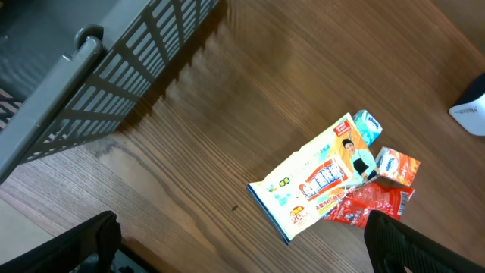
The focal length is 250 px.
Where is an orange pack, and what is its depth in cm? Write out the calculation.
Pixel: (398, 166)
Opposite edges: (377, 158), (415, 174)
Apparent size = sqrt((415 - 377)^2 + (174 - 158)^2) = 41 px
True size: about 7.7 cm
Depth = focal length * true size / apparent size = 250 * 7.7 / 41 = 47.0 cm
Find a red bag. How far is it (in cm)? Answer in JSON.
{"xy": [381, 198], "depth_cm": 43.9}
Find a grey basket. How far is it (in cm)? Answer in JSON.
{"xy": [83, 95], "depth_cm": 20.7}
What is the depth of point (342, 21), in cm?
47.3
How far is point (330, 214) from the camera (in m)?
0.448
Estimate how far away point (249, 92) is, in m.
0.449
